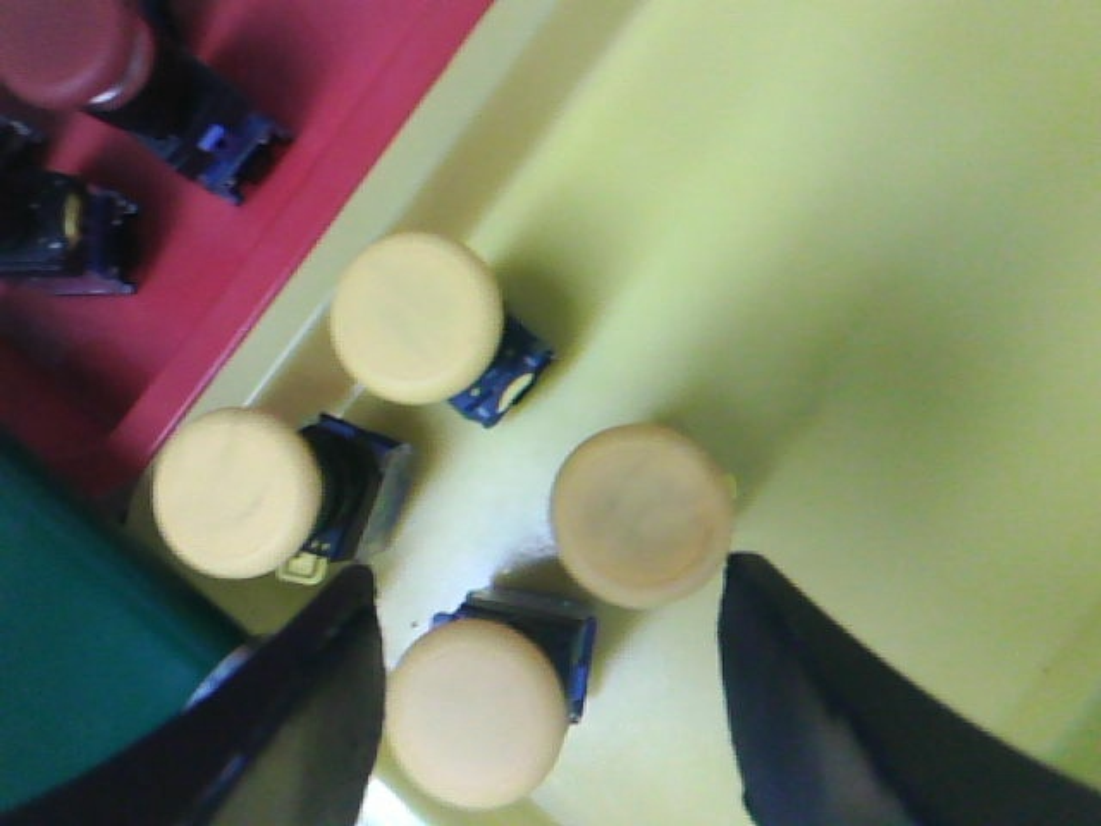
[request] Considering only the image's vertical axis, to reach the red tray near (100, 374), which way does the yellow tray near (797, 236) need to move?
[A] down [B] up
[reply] [A] down
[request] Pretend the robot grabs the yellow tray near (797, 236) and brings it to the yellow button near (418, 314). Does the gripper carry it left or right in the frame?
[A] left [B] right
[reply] [A] left
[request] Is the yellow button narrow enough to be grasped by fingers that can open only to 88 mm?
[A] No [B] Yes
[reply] [B] Yes
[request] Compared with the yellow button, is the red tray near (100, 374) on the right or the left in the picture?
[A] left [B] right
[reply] [A] left
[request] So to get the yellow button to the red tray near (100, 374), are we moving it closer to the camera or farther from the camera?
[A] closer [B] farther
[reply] [B] farther
